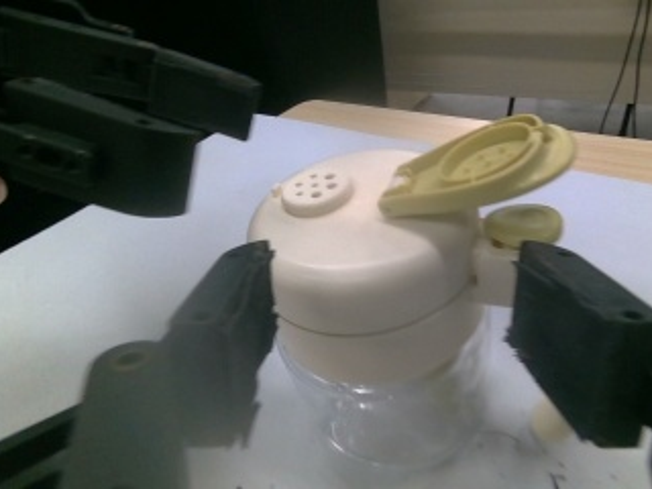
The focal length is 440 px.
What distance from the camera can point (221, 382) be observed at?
75 mm

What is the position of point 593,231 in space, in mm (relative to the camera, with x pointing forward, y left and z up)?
(266, -168, 8)

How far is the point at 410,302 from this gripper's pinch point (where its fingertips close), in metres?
0.017

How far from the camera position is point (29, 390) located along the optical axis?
27.8cm

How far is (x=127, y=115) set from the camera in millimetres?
100

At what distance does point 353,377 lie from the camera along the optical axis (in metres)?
0.139

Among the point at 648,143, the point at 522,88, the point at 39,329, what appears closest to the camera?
the point at 39,329

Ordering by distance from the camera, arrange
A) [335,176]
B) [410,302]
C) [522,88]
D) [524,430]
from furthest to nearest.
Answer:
[522,88]
[524,430]
[335,176]
[410,302]

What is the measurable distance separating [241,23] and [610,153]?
0.821 metres

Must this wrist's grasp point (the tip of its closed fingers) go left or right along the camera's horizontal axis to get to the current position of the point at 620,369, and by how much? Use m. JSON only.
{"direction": "right", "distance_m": 0.027}

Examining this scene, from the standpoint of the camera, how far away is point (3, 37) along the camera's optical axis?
15.1 cm

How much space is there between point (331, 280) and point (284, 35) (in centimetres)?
104.1

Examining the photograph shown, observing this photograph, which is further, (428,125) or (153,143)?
(428,125)

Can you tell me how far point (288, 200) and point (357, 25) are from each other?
123.7cm

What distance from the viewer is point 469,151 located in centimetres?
12.0

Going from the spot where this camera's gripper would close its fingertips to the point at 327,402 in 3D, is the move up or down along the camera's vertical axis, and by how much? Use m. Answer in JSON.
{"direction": "down", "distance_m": 0.052}

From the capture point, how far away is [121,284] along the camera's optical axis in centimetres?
34.4

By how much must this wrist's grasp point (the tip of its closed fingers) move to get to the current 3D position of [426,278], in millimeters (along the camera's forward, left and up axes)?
(10, -12, -3)

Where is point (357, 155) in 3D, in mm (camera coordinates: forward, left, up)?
(164, -12, 33)

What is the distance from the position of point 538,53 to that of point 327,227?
140.6 centimetres

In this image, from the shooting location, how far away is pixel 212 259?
34.0 centimetres

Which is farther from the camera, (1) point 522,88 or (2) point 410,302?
(1) point 522,88

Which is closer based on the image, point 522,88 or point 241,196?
point 241,196

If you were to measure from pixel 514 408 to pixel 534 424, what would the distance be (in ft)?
0.035

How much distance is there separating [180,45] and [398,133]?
0.598 m

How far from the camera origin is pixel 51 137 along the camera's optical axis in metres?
0.088

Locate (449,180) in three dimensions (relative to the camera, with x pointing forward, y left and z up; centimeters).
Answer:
(11.5, -3.3, 1.7)
